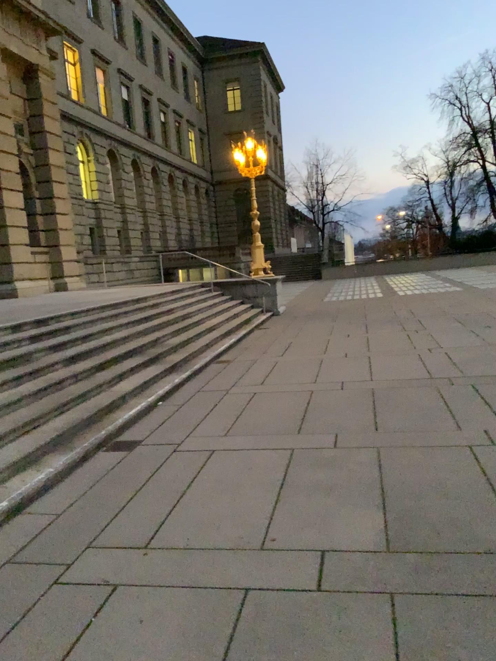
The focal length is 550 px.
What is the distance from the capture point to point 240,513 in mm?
3736

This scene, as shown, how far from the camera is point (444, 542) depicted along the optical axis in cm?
315

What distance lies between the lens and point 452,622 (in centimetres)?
249

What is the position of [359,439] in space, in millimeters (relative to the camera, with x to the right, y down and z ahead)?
(1004, 1036, 4918)

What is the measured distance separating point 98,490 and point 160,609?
1715 mm

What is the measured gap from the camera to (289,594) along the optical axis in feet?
9.23

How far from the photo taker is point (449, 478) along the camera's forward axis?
3973 mm

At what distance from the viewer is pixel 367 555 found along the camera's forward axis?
3.10 metres

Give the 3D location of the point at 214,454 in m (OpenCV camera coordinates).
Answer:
(-0.29, 1.17, 4.90)

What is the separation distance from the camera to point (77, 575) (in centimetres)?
315

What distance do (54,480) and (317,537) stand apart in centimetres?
236

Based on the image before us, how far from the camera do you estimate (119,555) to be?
3.34 metres

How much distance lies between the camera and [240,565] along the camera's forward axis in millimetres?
3115

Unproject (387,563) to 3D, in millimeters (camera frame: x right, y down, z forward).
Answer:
(768, 1309, 3002)
